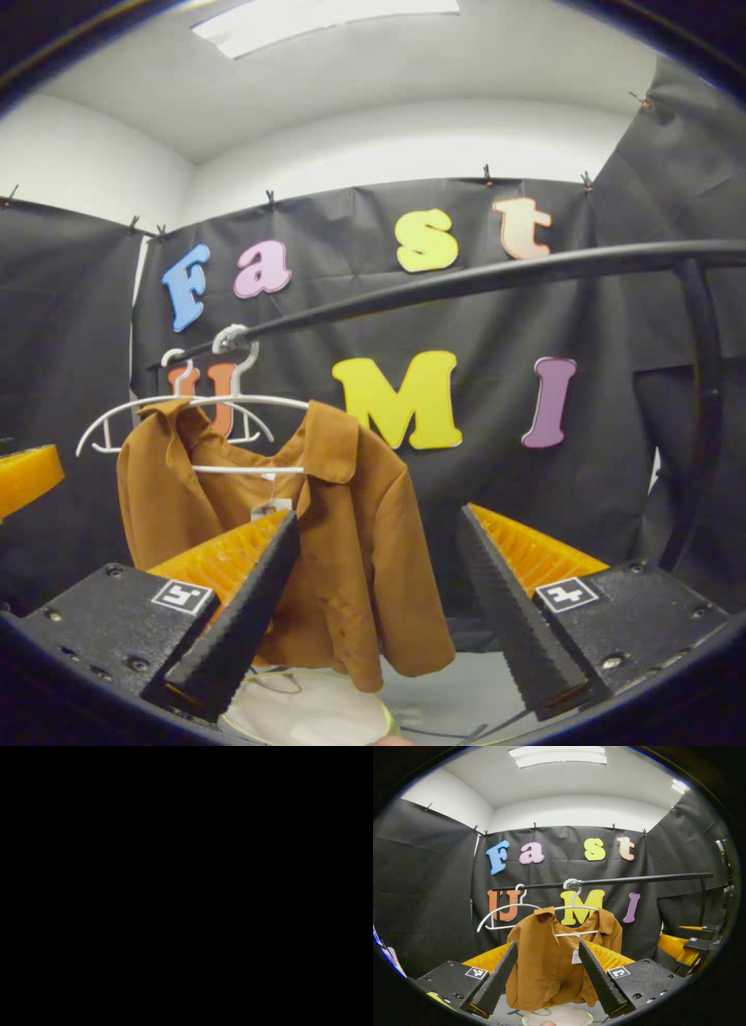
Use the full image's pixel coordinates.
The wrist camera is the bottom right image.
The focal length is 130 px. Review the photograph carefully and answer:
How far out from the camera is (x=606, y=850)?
87.8 cm

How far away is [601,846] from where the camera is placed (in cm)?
88.6

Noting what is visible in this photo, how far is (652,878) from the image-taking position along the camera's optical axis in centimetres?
23.5

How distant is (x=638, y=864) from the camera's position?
31.93 inches

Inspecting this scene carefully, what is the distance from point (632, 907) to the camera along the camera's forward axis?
77.4cm

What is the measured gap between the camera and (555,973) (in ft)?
0.850

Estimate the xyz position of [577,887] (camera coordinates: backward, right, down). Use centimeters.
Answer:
(-32.9, 4.7, 0.4)

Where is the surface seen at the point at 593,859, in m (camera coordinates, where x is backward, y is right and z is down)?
(-0.876, 0.247, -0.222)

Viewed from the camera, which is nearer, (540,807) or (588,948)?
(588,948)

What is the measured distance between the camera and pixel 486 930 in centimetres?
84.3

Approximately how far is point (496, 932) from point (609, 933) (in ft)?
2.884

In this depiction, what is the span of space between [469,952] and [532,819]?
6.549 feet

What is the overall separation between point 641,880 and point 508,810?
7.642 feet

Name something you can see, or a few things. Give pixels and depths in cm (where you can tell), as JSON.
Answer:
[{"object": "white hanger", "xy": [573, 908]}, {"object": "black rail", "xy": [635, 880], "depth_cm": 25.2}, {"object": "laundry hamper", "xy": [557, 1017]}]

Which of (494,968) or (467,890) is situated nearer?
(494,968)

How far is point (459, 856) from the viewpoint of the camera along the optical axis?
0.786 m

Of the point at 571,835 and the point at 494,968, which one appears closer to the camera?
the point at 494,968

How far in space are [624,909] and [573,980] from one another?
0.672 m
